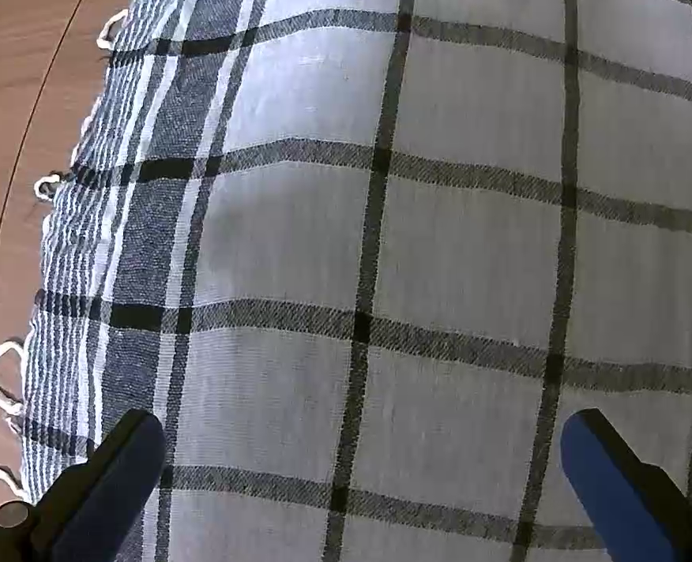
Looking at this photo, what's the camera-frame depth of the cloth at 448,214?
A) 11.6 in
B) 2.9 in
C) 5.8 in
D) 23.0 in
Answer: C
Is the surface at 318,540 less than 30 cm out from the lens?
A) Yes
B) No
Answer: A
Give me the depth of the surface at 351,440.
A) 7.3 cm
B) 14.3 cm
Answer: B
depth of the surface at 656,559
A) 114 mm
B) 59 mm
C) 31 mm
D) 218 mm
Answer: B
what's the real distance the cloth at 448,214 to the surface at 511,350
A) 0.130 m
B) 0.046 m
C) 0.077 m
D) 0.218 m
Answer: B
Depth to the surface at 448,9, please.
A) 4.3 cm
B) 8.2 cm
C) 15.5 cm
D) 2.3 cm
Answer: C
